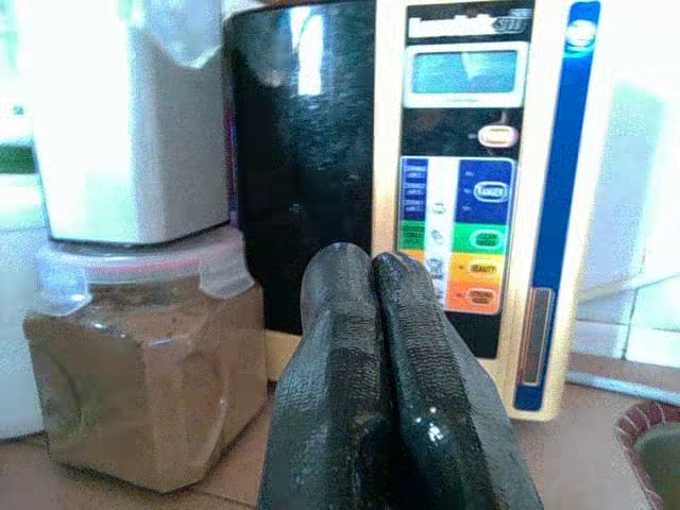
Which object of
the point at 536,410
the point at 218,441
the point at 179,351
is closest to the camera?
the point at 179,351

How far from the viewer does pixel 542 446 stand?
304mm

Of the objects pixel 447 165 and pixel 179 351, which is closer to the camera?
pixel 179 351

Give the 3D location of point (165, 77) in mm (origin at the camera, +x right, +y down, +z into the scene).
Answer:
(-100, -99, 237)

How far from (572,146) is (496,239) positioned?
6.8 cm

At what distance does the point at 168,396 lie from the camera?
23.3 centimetres

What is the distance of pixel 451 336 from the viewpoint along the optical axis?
6.8cm

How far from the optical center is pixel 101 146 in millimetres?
232

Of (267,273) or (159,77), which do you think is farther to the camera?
(267,273)

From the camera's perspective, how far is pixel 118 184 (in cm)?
23.6

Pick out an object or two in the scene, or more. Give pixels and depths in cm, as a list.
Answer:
- bench (605, 446): 30.8 cm
- white container (133, 117): 22.8 cm

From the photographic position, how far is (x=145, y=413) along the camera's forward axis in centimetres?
23.3

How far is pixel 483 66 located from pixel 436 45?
0.030m

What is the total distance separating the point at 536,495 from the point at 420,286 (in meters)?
0.037

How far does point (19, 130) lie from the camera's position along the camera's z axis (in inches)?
10.68

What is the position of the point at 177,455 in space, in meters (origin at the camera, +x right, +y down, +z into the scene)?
(-0.095, 0.114, 0.243)

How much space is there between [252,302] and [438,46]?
195 millimetres

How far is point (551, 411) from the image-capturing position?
29.4cm
